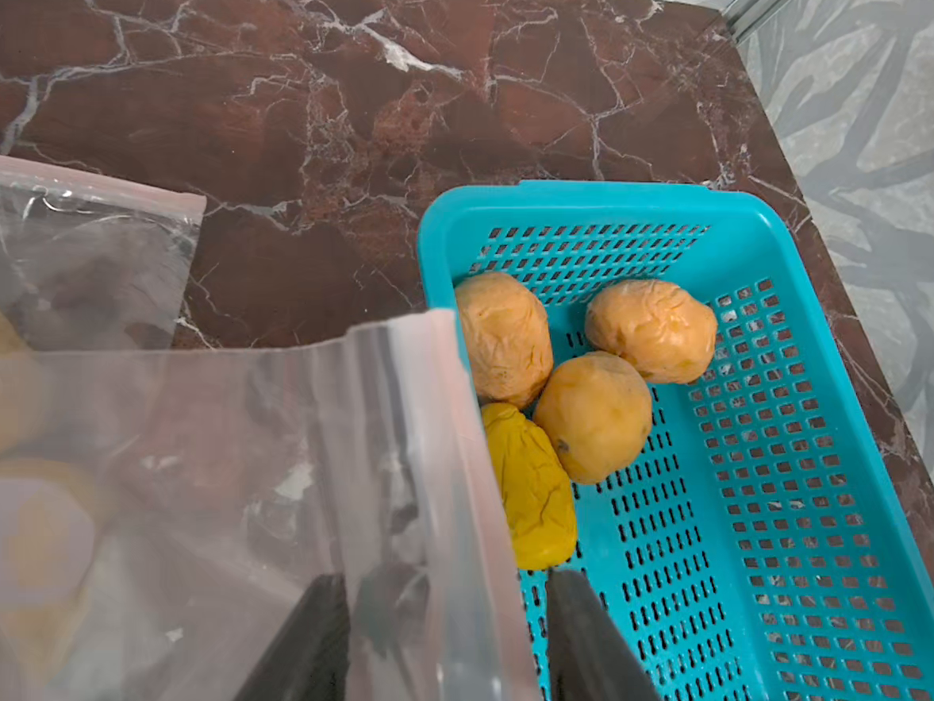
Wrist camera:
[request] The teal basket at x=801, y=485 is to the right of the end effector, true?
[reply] Yes.
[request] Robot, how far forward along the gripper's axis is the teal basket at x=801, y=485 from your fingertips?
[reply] 18.2 centimetres.
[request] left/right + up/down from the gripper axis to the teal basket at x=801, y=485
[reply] Right 21.9 centimetres, down 15.7 centimetres.
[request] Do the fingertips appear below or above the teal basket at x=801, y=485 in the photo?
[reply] Below.
